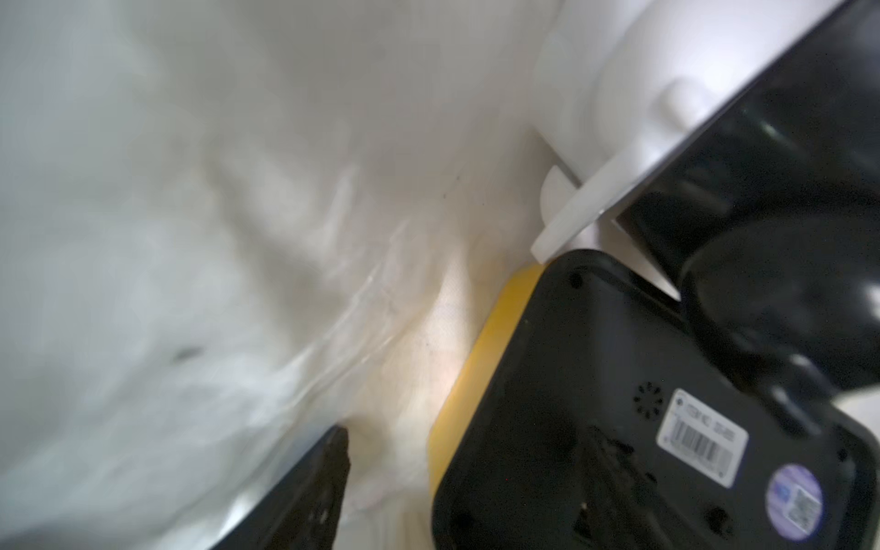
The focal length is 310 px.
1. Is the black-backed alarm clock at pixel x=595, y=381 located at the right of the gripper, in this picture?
yes
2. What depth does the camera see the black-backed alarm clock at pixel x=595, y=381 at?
Maybe 10.0 cm.
